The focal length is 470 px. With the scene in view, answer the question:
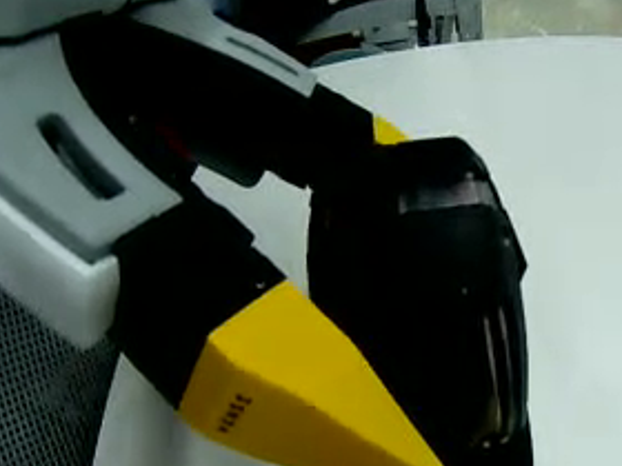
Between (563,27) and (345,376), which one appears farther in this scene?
(563,27)

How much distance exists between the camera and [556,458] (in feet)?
0.375

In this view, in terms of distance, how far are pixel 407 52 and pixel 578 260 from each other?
1.040 feet

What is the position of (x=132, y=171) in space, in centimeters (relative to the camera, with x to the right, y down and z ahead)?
(-3.3, -1.2, 8.2)

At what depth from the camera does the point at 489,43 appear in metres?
0.406

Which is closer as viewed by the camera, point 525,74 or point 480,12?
point 525,74

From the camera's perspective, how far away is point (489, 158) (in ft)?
0.804

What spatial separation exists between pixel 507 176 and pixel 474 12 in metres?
0.723

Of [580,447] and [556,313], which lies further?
[556,313]

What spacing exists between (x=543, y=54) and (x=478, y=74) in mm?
77

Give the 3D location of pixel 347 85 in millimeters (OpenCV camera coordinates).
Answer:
(25, -126, 388)

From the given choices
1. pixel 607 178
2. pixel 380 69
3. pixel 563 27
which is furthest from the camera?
pixel 563 27

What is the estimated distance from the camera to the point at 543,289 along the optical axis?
16.6cm

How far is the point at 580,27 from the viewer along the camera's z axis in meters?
2.423

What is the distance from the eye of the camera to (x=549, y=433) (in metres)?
0.121

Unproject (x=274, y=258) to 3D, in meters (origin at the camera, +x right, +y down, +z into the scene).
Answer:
(-0.018, 0.012, 0.231)

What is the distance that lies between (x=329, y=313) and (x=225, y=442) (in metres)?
0.035

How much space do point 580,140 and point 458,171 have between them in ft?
0.636

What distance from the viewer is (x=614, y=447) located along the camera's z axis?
109mm

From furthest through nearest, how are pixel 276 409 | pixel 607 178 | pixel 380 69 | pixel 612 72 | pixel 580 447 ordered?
1. pixel 380 69
2. pixel 612 72
3. pixel 607 178
4. pixel 580 447
5. pixel 276 409

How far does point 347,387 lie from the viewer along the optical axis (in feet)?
0.245

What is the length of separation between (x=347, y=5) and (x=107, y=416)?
2.948ft

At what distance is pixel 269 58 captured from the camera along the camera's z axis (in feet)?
0.488
